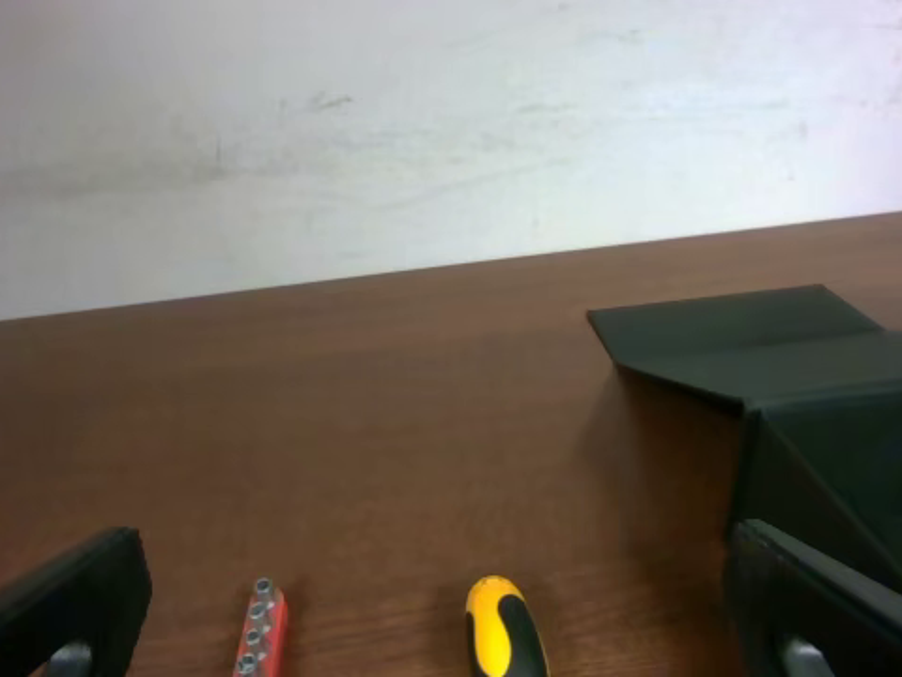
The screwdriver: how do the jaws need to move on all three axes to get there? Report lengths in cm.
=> Using the gripper's own axes, the move from the fingertips to the screwdriver is 2.5 centimetres right, 13.6 centimetres down and 9.4 centimetres forward.
